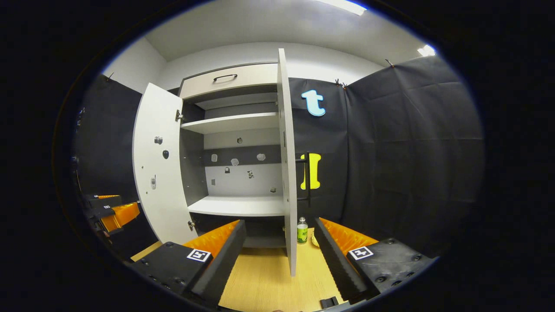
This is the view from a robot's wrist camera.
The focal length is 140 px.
Prompt: Need depth of the green-labelled bottle at <302, 230> from the camera. Roughly is fine. Reply in plain English.
Response: The green-labelled bottle at <302, 230> sits about 58 centimetres away.

Prompt: Camera distance of the spot at <166, 170>? Roughly is fine. Reply in plain English.
Response: That's 43 centimetres.

Prompt: Tell me the distance from the viewpoint to the spot at <223, 222>. Roughly is fine. Reply in plain English.
Response: Roughly 69 centimetres from the viewpoint.

Prompt: Is the distance from the camera to the spot at <327, 255> greater than the distance to the spot at <217, 149>?
Response: Nope.

